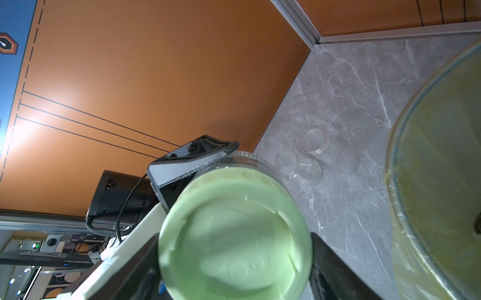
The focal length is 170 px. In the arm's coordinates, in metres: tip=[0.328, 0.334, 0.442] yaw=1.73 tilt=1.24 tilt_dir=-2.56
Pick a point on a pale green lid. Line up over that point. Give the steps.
Pale green lid: at (236, 243)
Going straight down, the gripper lands at: (236, 242)
Offset right in the image: about 0.006 m
Offset up in the image: about -0.001 m
Image right, in the arm's axes = (cos(yaw), sin(yaw)) = (cos(1.73), sin(1.73)) = (-0.159, 0.987)
Image up, in the arm's axes = (-sin(yaw), cos(yaw)) = (-0.987, -0.159)
Move = offset right * image right + offset up * image up = 0.006 * (-0.159, 0.987) + (-0.001) * (-0.987, -0.159) = (0.000, 0.006) m
New position = tip + move = (0.328, 0.334) + (0.000, 0.006) = (0.328, 0.340) m
Length of the move = sqrt(0.000^2 + 0.006^2) = 0.006 m
Lined up already (within 0.02 m)? 0.006 < 0.02, so yes
